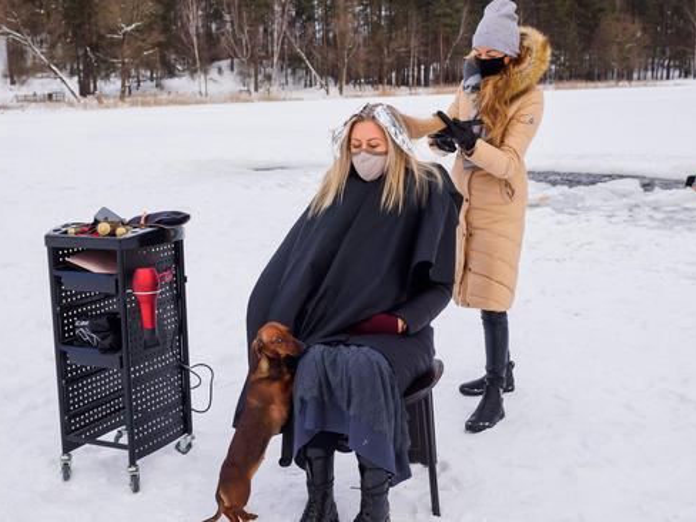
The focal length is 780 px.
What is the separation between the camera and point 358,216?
261 cm

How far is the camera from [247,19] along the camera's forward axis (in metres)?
42.9

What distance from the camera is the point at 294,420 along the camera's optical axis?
8.03ft

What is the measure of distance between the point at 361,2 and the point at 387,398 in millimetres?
47447

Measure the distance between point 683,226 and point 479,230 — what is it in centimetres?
475

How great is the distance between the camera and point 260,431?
8.05ft

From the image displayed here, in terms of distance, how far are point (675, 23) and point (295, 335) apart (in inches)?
2191

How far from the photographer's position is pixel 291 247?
8.99ft

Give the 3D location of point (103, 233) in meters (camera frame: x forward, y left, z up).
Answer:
(2.70, 0.84, 0.10)

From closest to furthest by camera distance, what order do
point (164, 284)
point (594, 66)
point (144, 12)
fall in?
point (164, 284), point (144, 12), point (594, 66)

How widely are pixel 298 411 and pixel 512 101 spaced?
163 cm

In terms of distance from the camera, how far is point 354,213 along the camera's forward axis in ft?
8.62

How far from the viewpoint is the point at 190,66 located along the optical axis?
4519cm

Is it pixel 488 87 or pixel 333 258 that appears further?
pixel 488 87

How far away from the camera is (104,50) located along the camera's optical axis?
133 feet

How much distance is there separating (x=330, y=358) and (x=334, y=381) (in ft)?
0.25

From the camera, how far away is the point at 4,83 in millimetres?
41134

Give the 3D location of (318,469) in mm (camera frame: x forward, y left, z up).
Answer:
(2475, 93, -665)

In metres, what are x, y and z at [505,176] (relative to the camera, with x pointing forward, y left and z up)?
(3.06, -0.63, 0.34)

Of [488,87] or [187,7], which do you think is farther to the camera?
[187,7]

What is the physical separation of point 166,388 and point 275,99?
28.1 metres

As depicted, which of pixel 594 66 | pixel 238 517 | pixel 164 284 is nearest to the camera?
pixel 238 517
